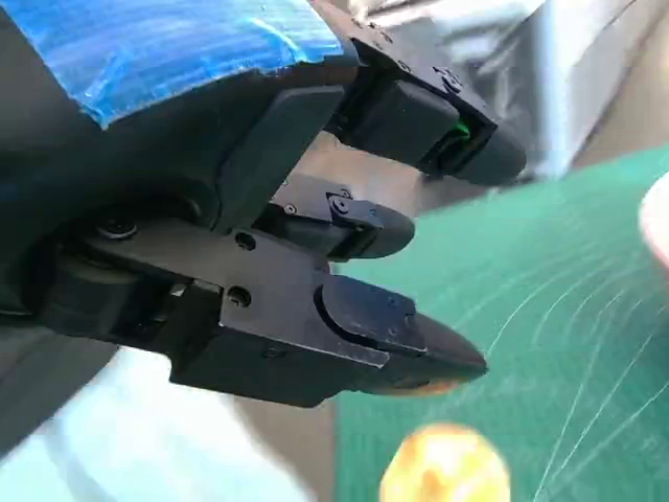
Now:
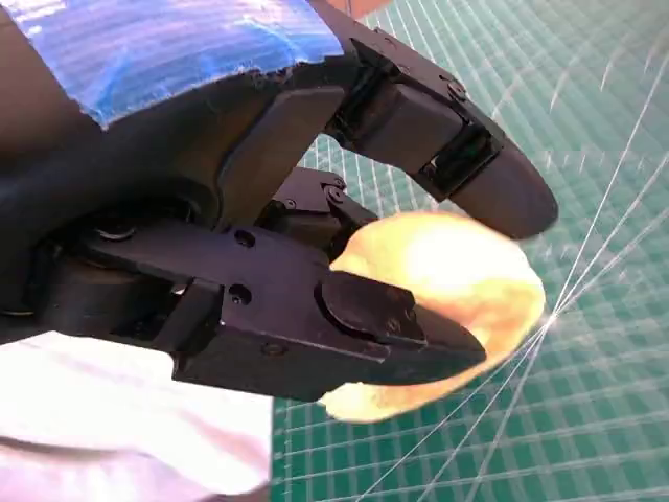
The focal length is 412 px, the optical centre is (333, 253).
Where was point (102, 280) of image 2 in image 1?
on the gripper
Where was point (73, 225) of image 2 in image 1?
on the gripper
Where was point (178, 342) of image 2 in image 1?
on the gripper
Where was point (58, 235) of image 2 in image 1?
on the gripper
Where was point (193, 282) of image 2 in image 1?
on the gripper
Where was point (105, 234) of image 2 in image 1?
on the gripper
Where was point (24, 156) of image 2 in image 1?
on the gripper
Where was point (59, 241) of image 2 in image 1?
on the gripper
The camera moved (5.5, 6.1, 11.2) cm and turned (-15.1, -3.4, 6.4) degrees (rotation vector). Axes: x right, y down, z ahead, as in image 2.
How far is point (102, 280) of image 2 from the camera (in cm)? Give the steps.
Match in image 1: it moves with the camera, so can't triangulate
Estimated depth ≈ 5.7 cm
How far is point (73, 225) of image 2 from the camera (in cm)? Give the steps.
Match in image 1: it moves with the camera, so can't triangulate
Estimated depth ≈ 5.6 cm
